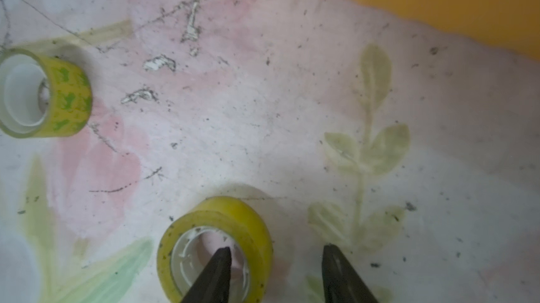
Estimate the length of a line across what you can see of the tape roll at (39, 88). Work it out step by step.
Actual size ~ 3.7 cm
Opposite edges: (29, 136), (50, 57)
Apparent size = sqrt((50 - 29)**2 + (136 - 57)**2) = 82 px
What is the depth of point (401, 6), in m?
0.086
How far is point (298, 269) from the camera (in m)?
0.101
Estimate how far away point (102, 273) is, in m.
0.119
